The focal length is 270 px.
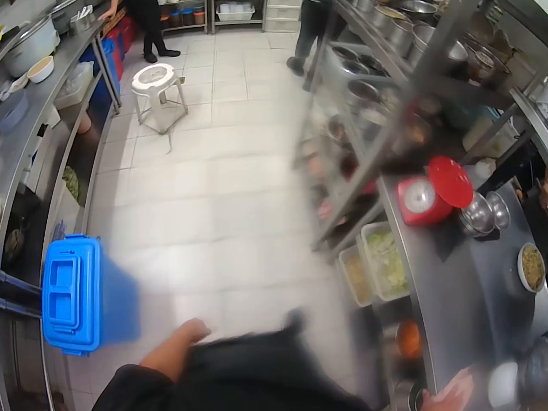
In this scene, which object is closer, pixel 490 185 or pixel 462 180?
pixel 462 180

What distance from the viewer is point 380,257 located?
1.012 meters

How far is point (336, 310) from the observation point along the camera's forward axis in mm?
1351

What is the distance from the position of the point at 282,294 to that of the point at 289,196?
0.671m

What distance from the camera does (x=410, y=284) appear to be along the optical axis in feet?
2.192

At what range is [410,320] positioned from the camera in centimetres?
85.6

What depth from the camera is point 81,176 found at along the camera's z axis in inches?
60.26

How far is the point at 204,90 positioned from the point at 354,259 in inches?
77.26

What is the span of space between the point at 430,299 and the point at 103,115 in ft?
7.863

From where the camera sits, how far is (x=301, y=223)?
163.7 centimetres

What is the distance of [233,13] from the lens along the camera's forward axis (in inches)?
105.26

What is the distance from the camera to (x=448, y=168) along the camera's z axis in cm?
65.0

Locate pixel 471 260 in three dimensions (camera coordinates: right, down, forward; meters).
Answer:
(0.657, 0.178, 0.709)

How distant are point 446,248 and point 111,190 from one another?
204.1 cm

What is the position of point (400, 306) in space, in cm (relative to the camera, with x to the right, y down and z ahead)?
(46.5, 37.1, 86.5)

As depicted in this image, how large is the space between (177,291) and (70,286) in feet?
2.097

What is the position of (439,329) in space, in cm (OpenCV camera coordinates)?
(46.0, 34.4, 58.7)

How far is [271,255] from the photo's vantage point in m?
1.497

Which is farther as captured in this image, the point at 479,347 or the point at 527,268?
the point at 527,268

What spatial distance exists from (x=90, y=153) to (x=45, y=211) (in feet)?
2.551
